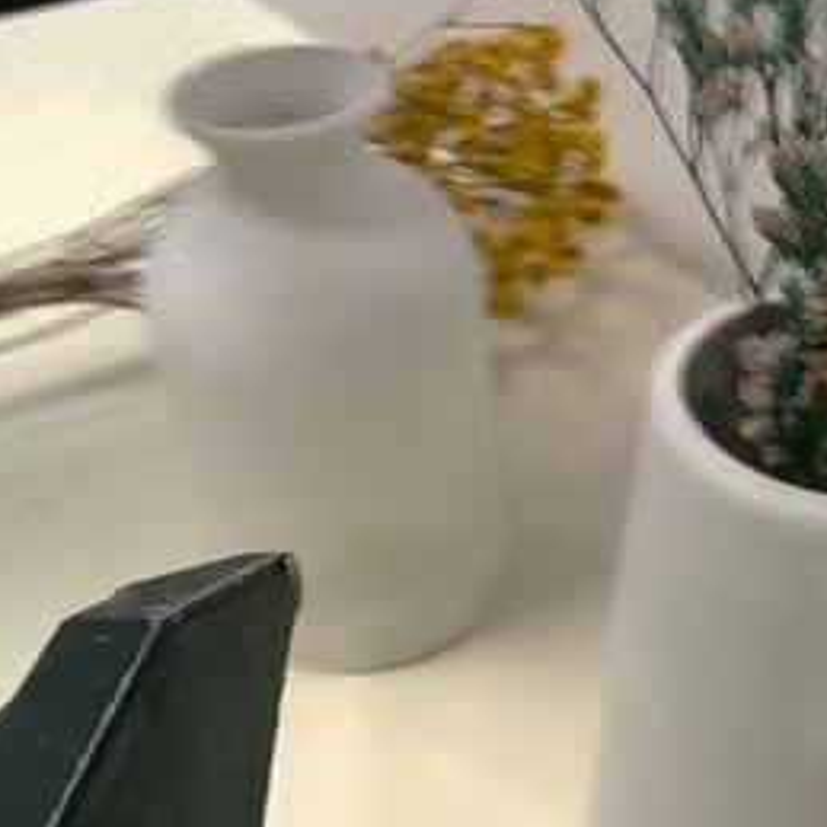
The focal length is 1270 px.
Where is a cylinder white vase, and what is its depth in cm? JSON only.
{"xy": [314, 273], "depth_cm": 26.2}
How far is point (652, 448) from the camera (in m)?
0.189
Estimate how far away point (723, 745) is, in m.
0.193
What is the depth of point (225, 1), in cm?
74.4
